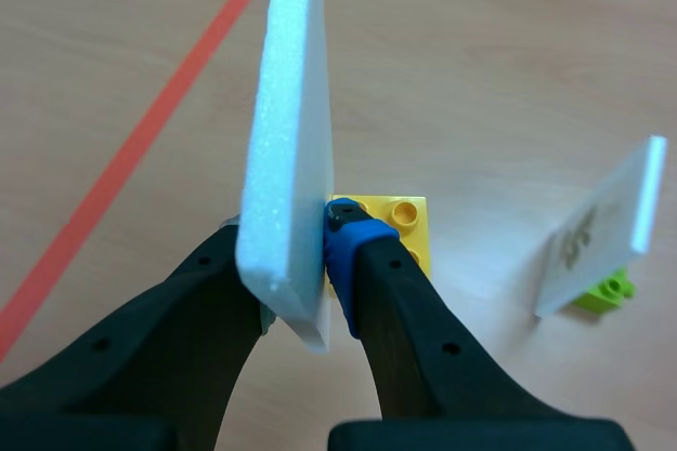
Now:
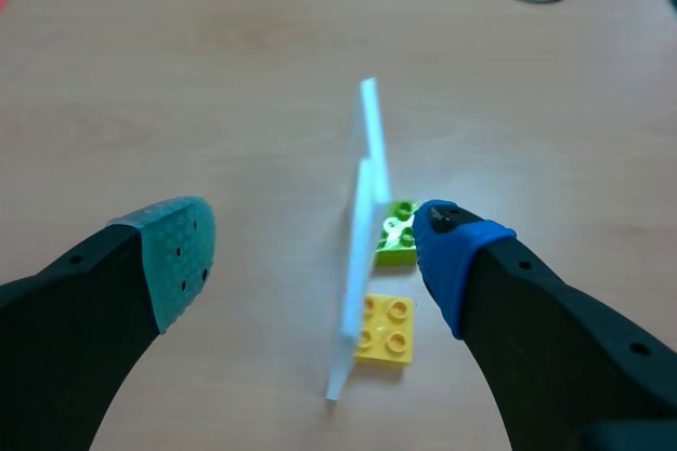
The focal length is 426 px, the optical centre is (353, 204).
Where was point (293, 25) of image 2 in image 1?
[507, 49]
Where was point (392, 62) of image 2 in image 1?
[603, 106]
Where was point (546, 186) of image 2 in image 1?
out of view
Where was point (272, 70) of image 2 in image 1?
[483, 90]
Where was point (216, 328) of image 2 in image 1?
hidden
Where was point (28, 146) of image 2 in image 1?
hidden
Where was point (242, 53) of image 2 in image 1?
[456, 68]
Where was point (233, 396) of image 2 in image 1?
hidden
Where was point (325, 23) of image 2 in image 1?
[539, 53]
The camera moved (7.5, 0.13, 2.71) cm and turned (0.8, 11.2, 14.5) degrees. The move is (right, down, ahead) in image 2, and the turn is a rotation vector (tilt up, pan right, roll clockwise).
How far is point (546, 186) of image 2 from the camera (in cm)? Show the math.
In image 1: out of view, so can't triangulate
Depth ≈ 28.2 cm
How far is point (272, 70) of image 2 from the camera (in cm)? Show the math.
In image 1: (483, 90)
Lens distortion: small
Corrected for the turn = (483, 90) rotated by (-0.8, -11.2, -14.5) degrees = (366, 82)
Shift in x = 366 - 272 = 94 px
Pixels from centre = 366 - 353 = 13 px
Depth = (focal length · move right - pixels from centre · move ahead) / shift = (426 · 7.5 - 13 · 2.71) / 94 = (3195 - 35.23) / 94 = 3159.77 / 94 = 33.6 cm
